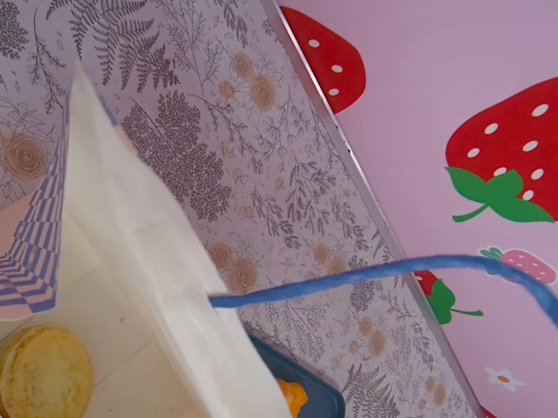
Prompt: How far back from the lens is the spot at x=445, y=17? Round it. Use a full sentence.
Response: The spot at x=445, y=17 has a depth from the camera of 49 centimetres.

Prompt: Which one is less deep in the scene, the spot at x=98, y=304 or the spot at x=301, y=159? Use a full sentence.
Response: The spot at x=98, y=304 and the spot at x=301, y=159 differ in depth, and the closer of them is the spot at x=98, y=304.

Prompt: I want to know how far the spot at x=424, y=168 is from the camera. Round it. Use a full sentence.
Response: The spot at x=424, y=168 has a depth from the camera of 60 centimetres.

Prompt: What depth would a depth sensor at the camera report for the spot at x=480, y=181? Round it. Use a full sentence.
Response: The distance from the camera to the spot at x=480, y=181 comes out to 57 centimetres.

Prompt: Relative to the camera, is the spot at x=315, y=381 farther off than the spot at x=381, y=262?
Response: Nope

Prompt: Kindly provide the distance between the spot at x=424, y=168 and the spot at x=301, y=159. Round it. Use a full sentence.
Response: The straight-line distance between the spot at x=424, y=168 and the spot at x=301, y=159 is 17 centimetres.

